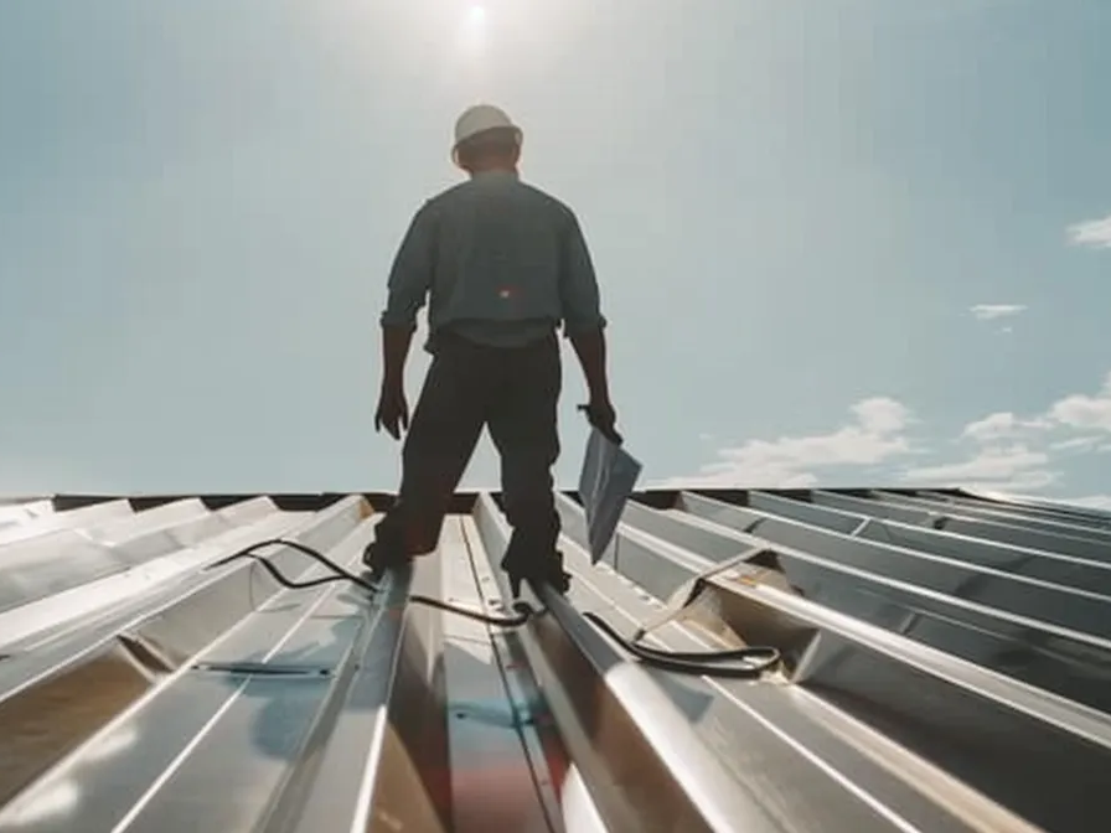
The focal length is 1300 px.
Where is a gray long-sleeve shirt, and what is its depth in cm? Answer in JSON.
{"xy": [495, 265], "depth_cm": 491.4}
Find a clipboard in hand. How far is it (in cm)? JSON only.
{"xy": [605, 490], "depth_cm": 467.8}
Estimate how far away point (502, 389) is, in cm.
502.0
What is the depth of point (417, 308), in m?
5.074
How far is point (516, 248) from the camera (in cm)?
492.9
